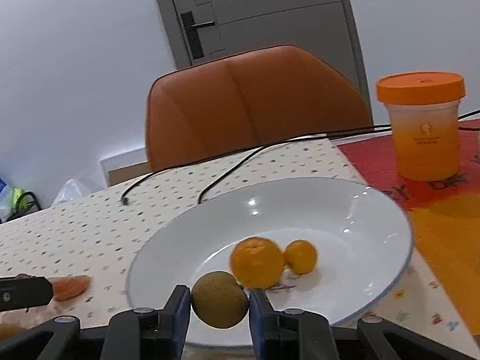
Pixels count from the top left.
Question: gripper aperture needed for the brown-green kiwi at <218, 296>?
Answer: 1.9 centimetres

Question: which is nearer, the white round ceramic plate or the brown-green kiwi at <218, 296>
Answer: the brown-green kiwi

